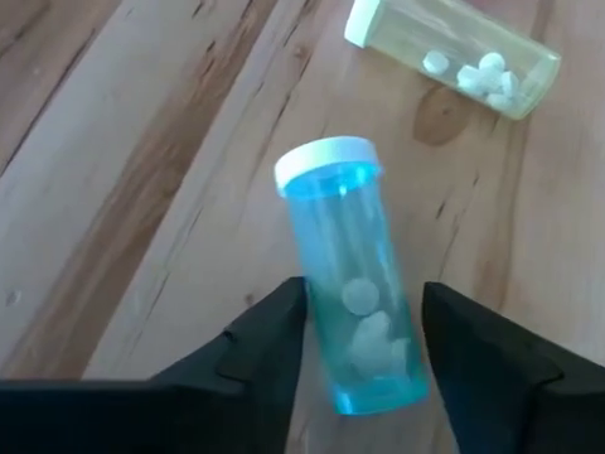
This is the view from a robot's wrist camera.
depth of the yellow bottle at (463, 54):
12.4 centimetres
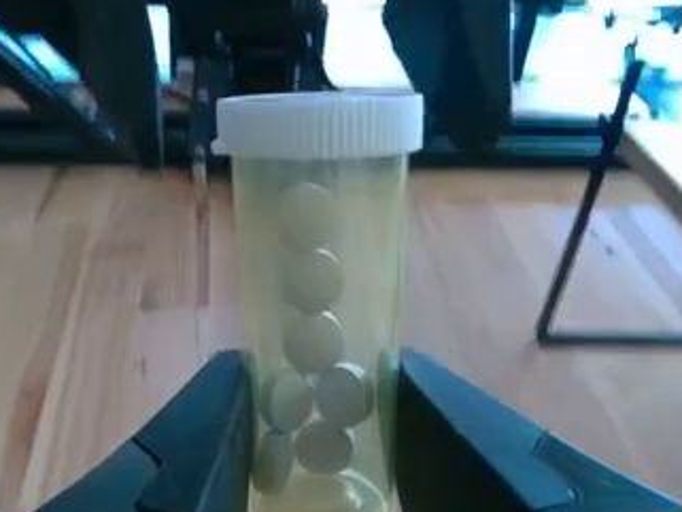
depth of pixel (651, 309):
48.4 centimetres
